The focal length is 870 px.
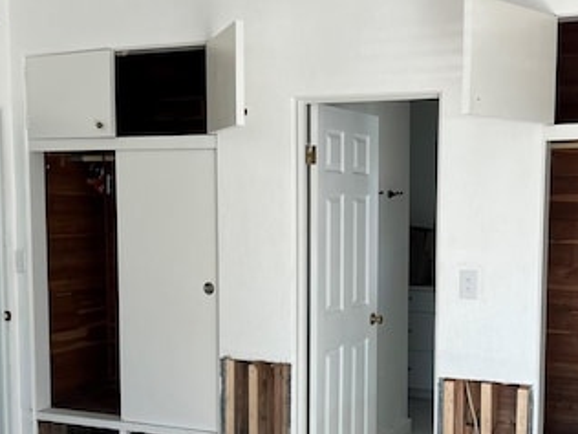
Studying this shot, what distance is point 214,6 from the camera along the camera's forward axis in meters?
4.47

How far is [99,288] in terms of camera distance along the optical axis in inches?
221

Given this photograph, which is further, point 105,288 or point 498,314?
point 105,288

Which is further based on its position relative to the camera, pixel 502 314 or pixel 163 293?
pixel 163 293

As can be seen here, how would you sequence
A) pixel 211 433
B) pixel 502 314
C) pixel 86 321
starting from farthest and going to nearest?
pixel 86 321 → pixel 211 433 → pixel 502 314

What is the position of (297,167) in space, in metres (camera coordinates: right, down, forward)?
(0.04, -0.24, 4.29)

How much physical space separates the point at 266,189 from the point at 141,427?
58.5 inches

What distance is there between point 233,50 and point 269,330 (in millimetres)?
1360

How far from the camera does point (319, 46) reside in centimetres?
421

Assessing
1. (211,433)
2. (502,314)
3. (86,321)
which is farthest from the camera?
(86,321)

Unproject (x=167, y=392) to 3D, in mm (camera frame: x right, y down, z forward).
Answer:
(-645, 936, 4659)

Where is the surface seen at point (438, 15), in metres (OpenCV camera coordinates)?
(0.67, -0.90, 3.96)

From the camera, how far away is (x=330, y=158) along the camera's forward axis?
177 inches

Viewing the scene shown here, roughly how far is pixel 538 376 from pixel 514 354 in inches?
5.7

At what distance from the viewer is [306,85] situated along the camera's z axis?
4.24m

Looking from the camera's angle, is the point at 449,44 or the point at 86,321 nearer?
the point at 449,44

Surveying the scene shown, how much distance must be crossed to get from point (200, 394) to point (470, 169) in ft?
6.05

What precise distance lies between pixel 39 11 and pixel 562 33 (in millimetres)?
2752

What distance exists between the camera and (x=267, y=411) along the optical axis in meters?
4.38

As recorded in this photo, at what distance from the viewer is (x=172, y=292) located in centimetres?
466

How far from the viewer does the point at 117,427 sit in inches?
187

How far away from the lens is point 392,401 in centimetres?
565

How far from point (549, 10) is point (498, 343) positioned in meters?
1.46
